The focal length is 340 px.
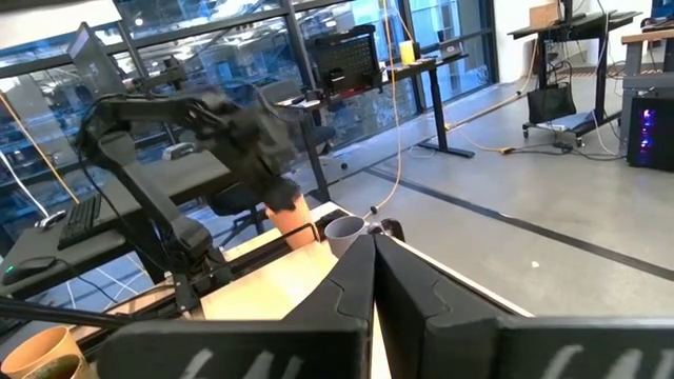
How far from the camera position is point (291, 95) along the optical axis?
3488 mm

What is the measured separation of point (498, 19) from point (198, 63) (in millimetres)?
4226

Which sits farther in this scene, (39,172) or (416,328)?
(39,172)

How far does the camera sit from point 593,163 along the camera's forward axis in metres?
2.558

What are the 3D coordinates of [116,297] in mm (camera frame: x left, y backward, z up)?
(1502, -2230, -713)

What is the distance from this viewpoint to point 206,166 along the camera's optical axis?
1.261 meters

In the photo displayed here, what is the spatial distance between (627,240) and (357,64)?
6.313 ft

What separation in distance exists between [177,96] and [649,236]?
226.1 centimetres

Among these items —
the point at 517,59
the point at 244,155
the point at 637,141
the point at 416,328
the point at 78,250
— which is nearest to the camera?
the point at 416,328

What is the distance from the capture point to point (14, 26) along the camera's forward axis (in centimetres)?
267.6

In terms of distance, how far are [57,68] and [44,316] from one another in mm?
3235

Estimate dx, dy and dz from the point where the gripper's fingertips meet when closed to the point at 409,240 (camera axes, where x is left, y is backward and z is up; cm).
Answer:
(-42.4, -215.0, -31.9)

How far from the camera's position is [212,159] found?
1340mm

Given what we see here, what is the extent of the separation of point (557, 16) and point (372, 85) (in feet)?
4.991

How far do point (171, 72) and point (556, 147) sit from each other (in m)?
3.002

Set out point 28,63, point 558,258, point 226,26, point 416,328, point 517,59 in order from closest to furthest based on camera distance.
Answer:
point 416,328 → point 558,258 → point 28,63 → point 226,26 → point 517,59

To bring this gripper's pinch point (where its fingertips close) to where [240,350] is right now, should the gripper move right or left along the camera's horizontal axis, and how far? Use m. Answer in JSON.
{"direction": "left", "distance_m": 0.021}

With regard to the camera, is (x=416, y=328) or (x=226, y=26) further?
(x=226, y=26)

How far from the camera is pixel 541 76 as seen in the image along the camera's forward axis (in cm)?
317.2

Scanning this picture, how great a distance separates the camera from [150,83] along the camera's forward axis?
123.6 centimetres

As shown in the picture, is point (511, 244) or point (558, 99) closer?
point (511, 244)

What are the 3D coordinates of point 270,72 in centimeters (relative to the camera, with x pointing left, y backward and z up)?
(81.0, -375.3, 129.6)

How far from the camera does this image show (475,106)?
455.8 cm

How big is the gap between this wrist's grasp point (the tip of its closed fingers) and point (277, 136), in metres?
0.520

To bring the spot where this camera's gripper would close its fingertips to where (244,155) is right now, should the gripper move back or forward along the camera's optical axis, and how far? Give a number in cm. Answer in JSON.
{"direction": "forward", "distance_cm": 47.9}

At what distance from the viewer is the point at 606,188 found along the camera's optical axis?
223.3cm

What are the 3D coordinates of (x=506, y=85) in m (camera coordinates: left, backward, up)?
(-2.477, -5.171, 1.583)
